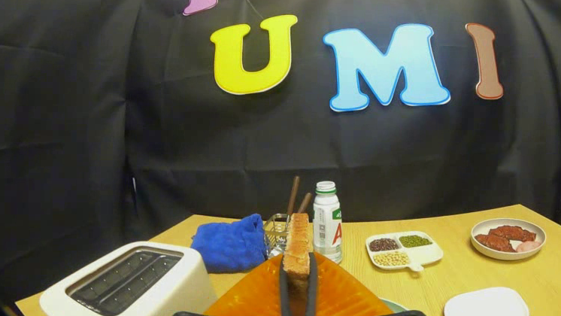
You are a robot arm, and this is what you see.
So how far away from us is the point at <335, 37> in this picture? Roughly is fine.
I'd say 0.67 meters.

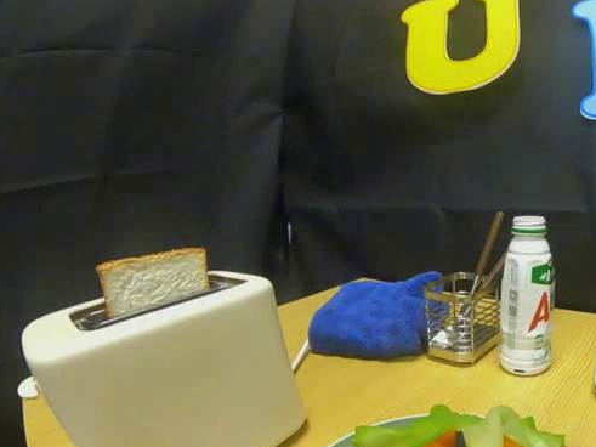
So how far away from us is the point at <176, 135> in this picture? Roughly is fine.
I'd say 1.03 meters.

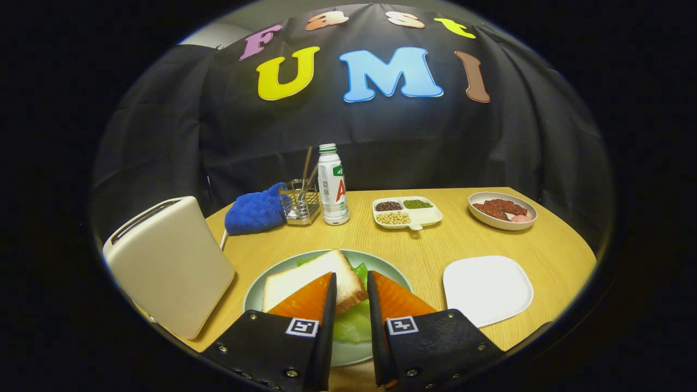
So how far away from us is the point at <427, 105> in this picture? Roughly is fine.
I'd say 0.49 meters.

